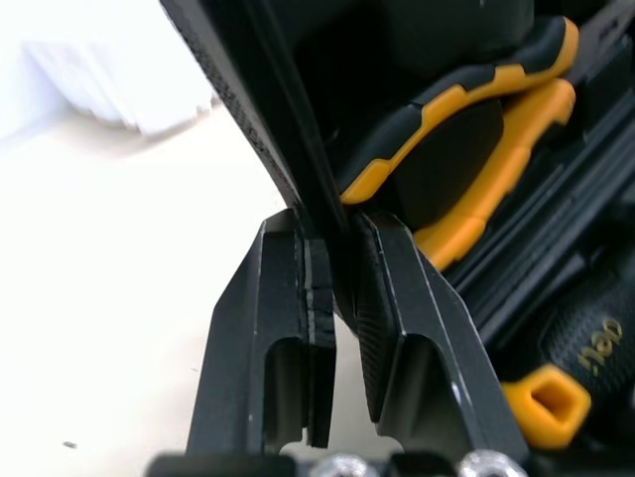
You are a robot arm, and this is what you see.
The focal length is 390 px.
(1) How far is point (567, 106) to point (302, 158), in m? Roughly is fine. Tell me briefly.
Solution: The Euclidean distance from point (567, 106) to point (302, 158) measures 0.08 m.
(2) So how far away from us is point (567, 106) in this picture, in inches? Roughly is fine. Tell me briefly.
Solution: In camera coordinates, point (567, 106) has a depth of 4 in.
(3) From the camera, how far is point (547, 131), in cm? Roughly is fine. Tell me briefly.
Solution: Relative to the camera, point (547, 131) sits at a depth of 10 cm.
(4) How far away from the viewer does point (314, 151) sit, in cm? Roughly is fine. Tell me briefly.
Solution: Relative to the camera, point (314, 151) sits at a depth of 7 cm.
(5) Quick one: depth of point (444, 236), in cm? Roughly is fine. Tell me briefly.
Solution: Seen from the camera, point (444, 236) lies at a depth of 10 cm.
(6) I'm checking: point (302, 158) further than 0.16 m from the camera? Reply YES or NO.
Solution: NO
